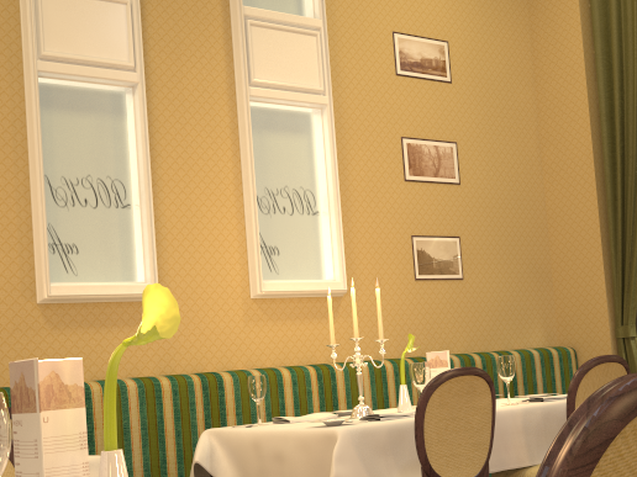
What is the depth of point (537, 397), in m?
5.428
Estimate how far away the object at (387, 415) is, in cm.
465.5
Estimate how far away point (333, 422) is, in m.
4.440
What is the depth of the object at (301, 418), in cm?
509.0
